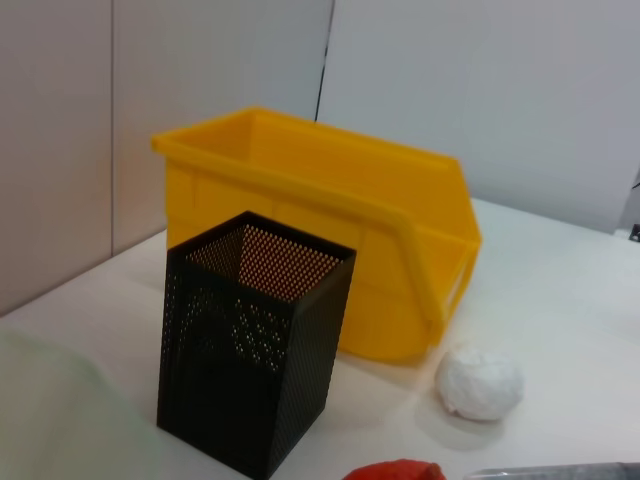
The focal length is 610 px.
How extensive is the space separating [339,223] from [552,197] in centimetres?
47.5

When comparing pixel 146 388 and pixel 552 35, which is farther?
pixel 552 35

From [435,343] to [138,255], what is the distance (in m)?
0.26

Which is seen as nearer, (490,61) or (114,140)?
(114,140)

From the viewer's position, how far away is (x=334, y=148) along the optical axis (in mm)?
496

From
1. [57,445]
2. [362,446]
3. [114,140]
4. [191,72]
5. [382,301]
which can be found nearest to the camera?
[57,445]

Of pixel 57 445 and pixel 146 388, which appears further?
pixel 146 388

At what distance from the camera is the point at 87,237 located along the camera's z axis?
46.2 centimetres

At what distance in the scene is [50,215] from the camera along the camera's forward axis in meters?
0.42

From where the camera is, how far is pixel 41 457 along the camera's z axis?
0.920 feet

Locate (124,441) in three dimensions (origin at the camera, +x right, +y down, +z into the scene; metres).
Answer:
(-0.084, 0.089, 0.275)

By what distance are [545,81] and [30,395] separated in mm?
641

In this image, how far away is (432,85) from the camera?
2.498 ft

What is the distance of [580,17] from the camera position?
0.68 metres

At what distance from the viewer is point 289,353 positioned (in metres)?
0.28

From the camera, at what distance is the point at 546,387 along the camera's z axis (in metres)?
0.42

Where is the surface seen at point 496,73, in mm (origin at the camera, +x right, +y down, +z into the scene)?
(218, -202, 731)

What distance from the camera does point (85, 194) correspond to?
1.455 feet

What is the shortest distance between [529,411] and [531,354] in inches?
2.80

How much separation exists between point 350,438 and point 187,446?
91mm

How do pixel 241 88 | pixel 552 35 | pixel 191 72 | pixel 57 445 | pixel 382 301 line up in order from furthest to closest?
1. pixel 552 35
2. pixel 241 88
3. pixel 191 72
4. pixel 382 301
5. pixel 57 445

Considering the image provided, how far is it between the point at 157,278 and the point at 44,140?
5.32 inches

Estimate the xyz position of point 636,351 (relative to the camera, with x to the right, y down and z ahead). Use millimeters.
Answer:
(255, 86, 486)
